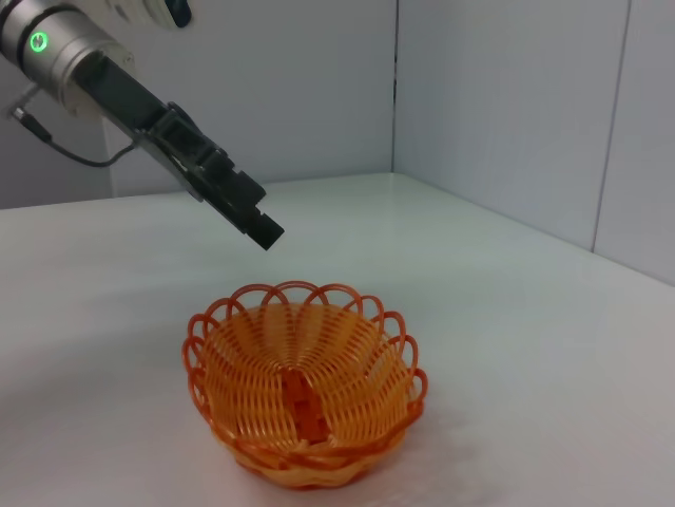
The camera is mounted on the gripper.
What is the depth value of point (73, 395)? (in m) Point (73, 395) lies at roughly 0.386 m from the camera.
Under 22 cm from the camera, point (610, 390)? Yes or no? No.
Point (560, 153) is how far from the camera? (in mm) Measured from the camera, point (560, 153) is 647 mm away.
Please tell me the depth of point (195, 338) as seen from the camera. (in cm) The range from the camera to point (195, 338) is 36.0 cm.
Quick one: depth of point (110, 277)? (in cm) The z-distance from the camera to point (110, 277) is 56.1 cm.
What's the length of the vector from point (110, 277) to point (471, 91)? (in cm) Measured point to point, point (110, 277) and point (471, 91) are 46.2 cm apart.
